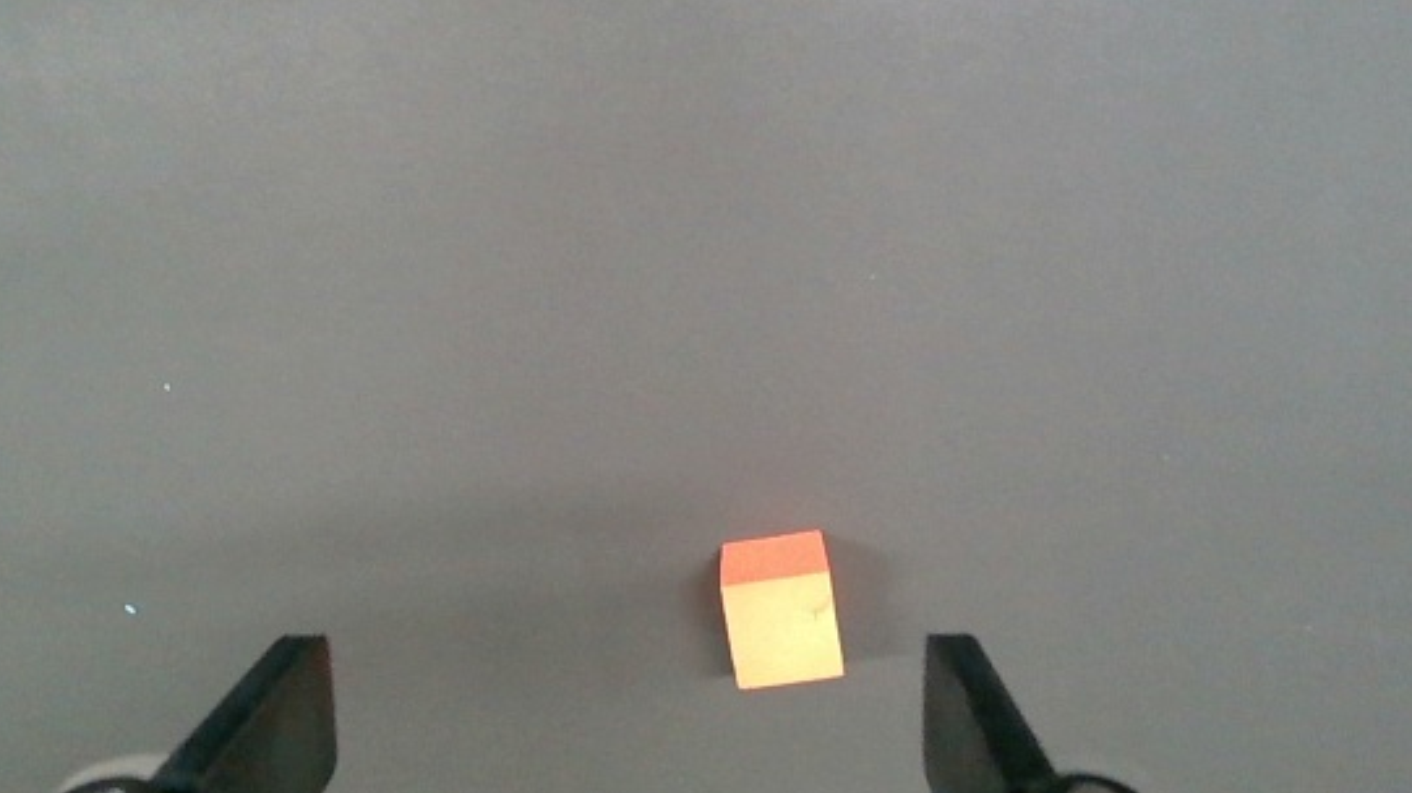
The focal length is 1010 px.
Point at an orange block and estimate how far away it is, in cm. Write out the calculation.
Pixel: (776, 577)
Edge pixels: (768, 539), (790, 681)
Size in pixels = √((790 − 768)² + (681 − 539)²) = 144 px
True size ≈ 8.2 cm
Depth = focal length × true size ÷ size in pixels = 1010 × 8.2 ÷ 144 = 57.5 cm
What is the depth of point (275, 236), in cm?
60.1
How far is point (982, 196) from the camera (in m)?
0.57
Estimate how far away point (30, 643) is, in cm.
65.9
